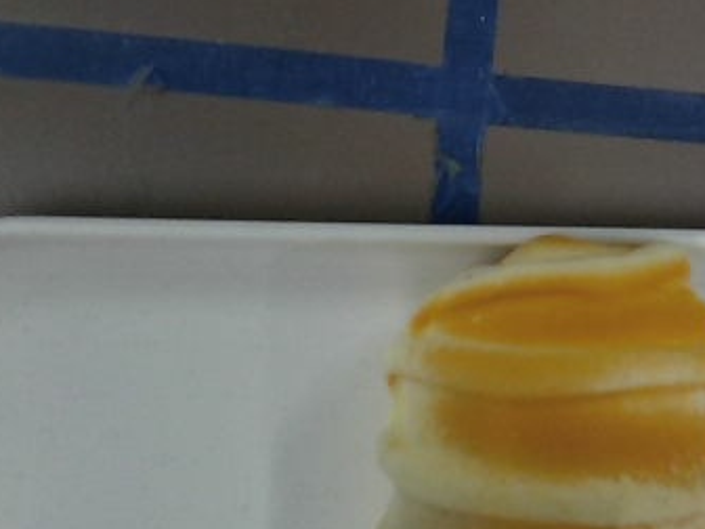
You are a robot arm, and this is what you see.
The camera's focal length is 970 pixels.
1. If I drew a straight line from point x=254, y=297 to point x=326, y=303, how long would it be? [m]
~0.014 metres
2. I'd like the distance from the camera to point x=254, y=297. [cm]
~19.1 centimetres
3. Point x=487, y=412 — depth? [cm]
~16.2 centimetres
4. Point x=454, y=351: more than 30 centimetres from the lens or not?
No
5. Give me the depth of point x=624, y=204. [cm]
~19.5 centimetres
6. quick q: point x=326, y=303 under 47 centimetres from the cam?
Yes
